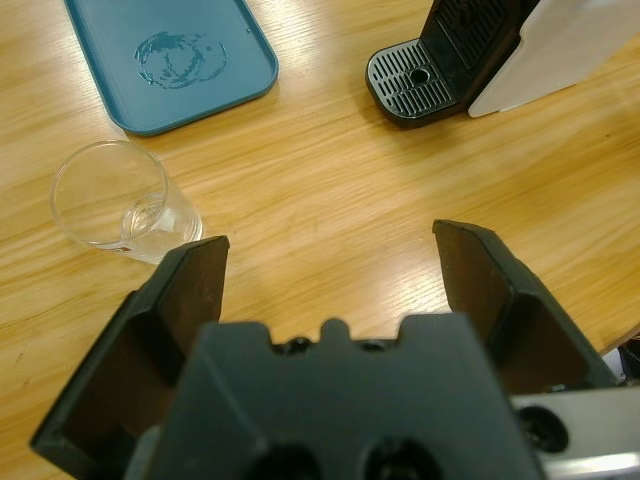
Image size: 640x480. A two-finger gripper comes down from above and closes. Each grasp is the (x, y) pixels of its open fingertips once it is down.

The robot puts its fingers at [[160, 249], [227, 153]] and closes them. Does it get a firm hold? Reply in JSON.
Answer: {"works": false, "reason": "finger_hits_object"}

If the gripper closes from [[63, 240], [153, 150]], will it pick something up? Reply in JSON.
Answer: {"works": true}

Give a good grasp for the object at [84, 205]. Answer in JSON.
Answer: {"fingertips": [[68, 247], [153, 147]]}

